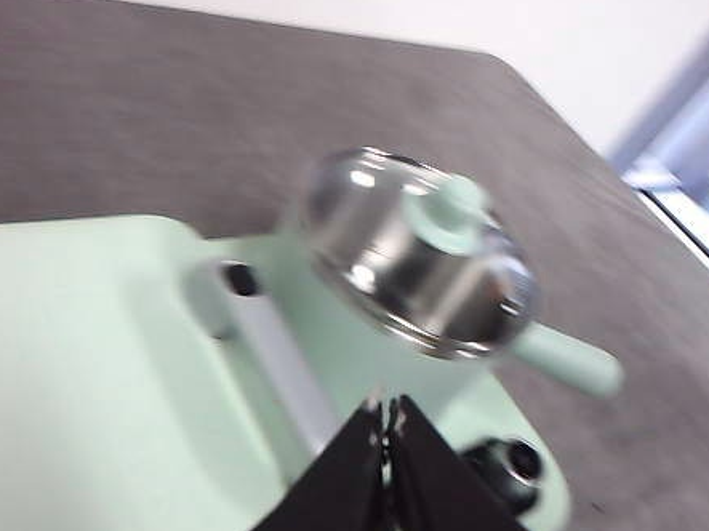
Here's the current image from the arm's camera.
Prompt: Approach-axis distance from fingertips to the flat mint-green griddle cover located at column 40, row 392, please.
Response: Approx. 16.3 cm.

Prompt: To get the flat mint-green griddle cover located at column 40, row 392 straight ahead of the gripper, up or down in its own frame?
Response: Down.

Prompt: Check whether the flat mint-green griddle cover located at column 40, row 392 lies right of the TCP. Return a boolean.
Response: False

